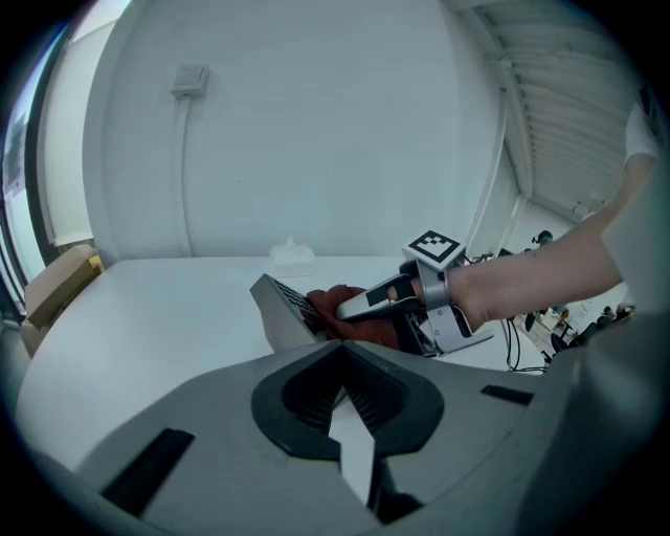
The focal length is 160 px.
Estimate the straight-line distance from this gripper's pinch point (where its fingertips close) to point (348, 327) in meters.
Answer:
0.081

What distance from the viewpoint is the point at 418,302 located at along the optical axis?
0.565ft

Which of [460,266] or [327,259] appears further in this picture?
[327,259]

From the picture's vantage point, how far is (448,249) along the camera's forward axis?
6.72 inches

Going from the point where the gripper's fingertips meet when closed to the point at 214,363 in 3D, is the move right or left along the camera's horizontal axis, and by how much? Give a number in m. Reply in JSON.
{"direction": "left", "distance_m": 0.196}

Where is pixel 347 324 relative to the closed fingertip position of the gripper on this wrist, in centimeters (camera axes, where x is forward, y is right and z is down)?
(8.2, 0.3, 1.9)

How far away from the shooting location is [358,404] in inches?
3.49

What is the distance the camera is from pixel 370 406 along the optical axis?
3.03 inches

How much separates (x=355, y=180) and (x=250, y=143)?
0.345 m

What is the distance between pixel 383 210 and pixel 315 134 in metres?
0.378

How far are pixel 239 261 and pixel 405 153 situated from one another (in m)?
0.708

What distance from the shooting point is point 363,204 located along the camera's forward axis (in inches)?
22.07

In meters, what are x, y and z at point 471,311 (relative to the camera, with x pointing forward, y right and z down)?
(0.137, 0.144, 0.048)

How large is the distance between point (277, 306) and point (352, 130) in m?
0.557

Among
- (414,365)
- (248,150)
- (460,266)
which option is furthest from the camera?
(248,150)

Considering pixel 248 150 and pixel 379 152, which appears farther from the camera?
pixel 379 152

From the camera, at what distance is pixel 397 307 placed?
0.591ft

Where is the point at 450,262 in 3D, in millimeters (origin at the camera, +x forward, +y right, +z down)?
(161, 131, -6)

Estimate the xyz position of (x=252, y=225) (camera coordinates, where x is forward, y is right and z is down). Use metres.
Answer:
(0.444, -0.263, -0.129)

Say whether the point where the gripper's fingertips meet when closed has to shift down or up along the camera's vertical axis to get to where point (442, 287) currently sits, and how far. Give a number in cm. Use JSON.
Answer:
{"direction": "up", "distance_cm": 3.2}

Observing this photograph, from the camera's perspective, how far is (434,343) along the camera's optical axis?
13.9 cm

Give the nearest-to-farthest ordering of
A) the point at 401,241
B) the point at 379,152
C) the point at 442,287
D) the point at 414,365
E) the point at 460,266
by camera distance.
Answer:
the point at 414,365
the point at 442,287
the point at 460,266
the point at 379,152
the point at 401,241

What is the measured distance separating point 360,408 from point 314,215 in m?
0.510

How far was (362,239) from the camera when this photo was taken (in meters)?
0.635

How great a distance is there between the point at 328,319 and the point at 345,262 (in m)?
0.310

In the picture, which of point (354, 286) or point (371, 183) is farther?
point (371, 183)

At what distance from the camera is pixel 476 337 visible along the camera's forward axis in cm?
11.9
